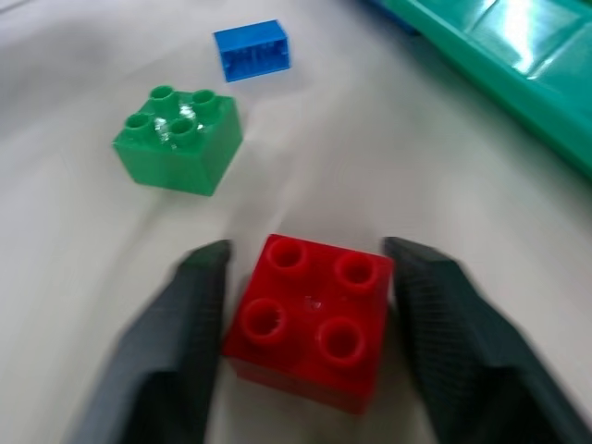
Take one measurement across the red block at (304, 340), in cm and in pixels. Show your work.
True size: about 3.5 cm
Endpoints: (293, 393), (326, 245)
Size in pixels = sqrt((326 - 293)^2 + (393 - 245)^2) = 152 px
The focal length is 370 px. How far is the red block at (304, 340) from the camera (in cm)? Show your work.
Distance = focal length * true size / size in pixels = 370 * 3.5 / 152 = 8.5 cm
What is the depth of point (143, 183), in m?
0.13
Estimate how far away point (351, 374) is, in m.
0.07
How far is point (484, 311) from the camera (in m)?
0.07
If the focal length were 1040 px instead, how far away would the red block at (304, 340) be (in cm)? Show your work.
Distance = focal length * true size / size in pixels = 1040 * 3.5 / 152 = 23.9 cm
